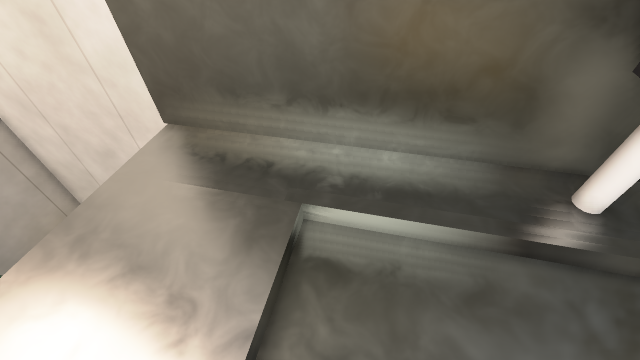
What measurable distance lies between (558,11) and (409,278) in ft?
1.248

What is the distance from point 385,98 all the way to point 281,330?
0.374 meters

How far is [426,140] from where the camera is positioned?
0.502 metres

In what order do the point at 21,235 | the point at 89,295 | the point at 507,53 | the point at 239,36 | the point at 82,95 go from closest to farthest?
1. the point at 89,295
2. the point at 507,53
3. the point at 239,36
4. the point at 82,95
5. the point at 21,235

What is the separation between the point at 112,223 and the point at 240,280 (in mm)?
232

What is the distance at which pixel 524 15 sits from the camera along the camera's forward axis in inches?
13.73

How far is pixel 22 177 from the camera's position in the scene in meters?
1.000

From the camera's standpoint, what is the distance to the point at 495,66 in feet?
1.297

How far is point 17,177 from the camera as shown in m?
0.986

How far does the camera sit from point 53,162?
3.389ft

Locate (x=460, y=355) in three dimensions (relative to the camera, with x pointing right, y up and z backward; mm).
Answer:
(163, -204, -329)

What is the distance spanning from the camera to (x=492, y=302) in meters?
0.371

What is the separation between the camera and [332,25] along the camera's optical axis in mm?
406

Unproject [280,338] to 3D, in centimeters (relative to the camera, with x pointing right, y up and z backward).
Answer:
(-4.8, -19.4, -34.6)

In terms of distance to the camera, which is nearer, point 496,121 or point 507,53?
point 507,53

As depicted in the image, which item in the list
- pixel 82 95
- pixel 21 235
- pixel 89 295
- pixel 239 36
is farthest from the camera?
pixel 21 235

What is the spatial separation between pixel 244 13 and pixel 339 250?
384 millimetres

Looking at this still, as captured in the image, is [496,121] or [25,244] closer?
[496,121]

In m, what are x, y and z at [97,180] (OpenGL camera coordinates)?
(-0.826, -0.002, -1.050)

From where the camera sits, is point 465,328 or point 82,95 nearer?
point 465,328

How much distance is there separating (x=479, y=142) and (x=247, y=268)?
0.423 metres

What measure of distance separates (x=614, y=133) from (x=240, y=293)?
579 millimetres

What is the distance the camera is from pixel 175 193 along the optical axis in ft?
1.538
